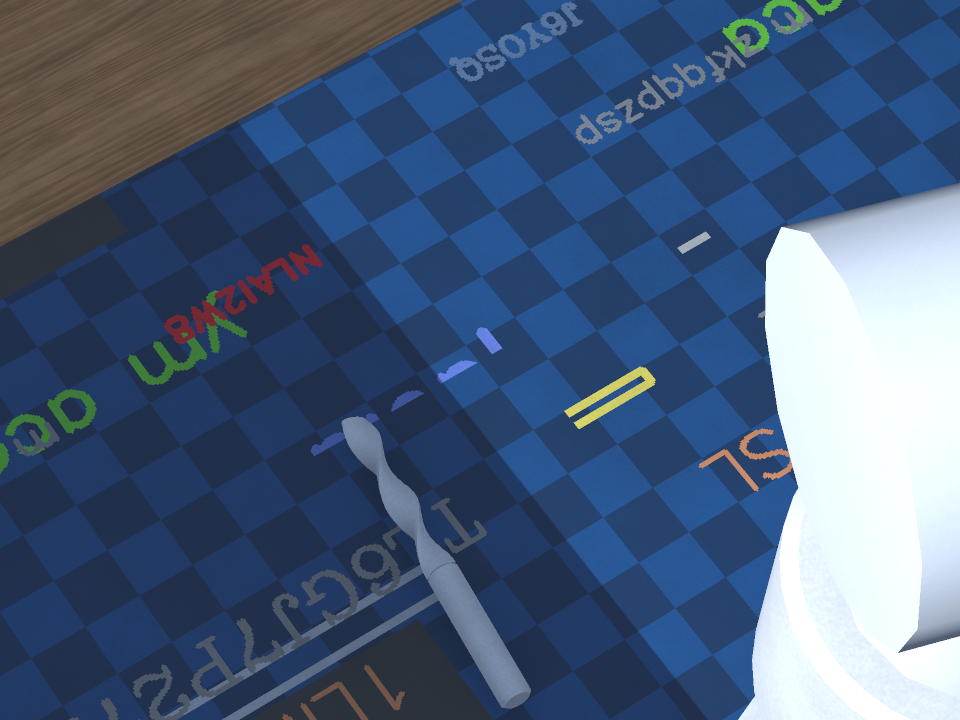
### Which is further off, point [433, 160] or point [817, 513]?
point [433, 160]

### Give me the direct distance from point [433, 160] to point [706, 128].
about 8.9 cm

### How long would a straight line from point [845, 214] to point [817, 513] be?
about 5.5 cm

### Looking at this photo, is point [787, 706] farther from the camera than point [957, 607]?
yep

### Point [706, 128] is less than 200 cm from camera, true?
yep

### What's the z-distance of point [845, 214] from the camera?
about 50.3 cm

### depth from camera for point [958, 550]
about 47.5 cm

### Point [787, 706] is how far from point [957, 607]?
about 10.6 cm

